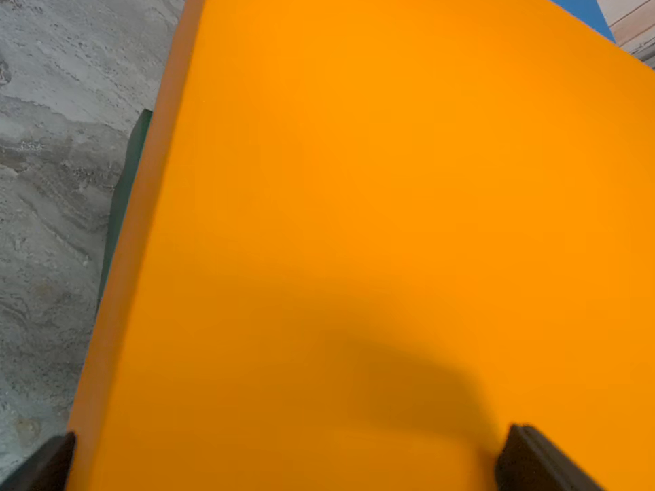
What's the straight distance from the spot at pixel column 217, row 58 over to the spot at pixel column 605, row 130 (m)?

Somewhere around 0.136 m.

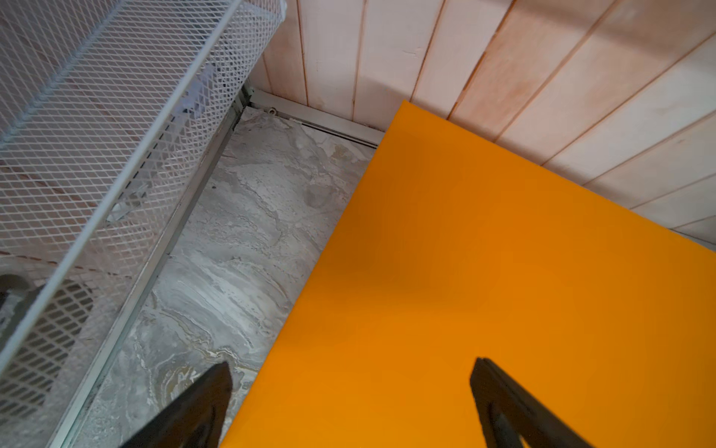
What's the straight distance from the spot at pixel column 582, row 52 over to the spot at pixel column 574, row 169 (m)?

Somewhere around 0.151 m.

